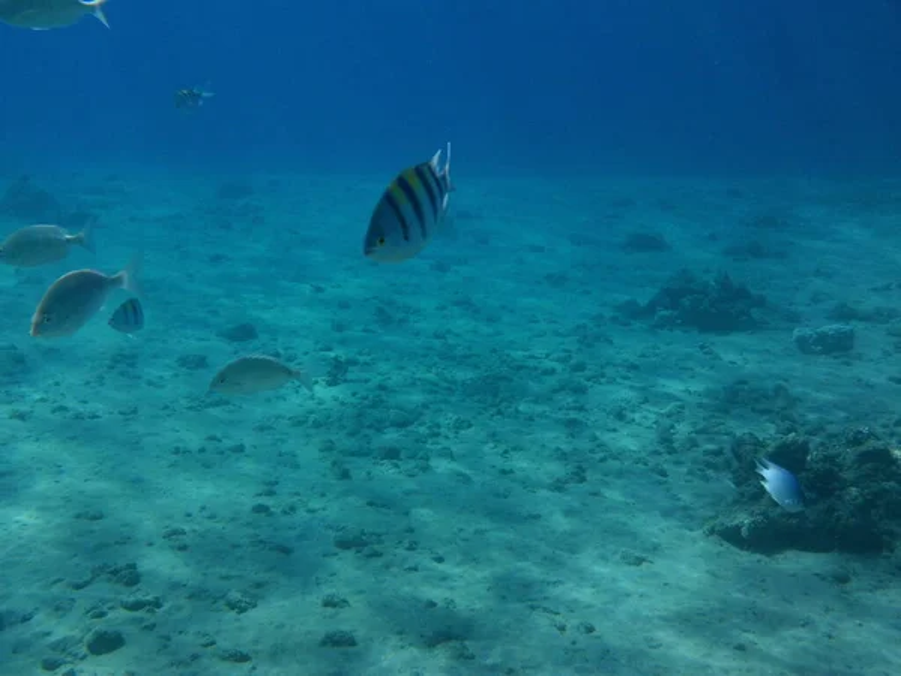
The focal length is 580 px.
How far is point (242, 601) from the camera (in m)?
6.02
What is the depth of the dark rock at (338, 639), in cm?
549.6
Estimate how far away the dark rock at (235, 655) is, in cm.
528.5
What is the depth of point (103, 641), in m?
5.34
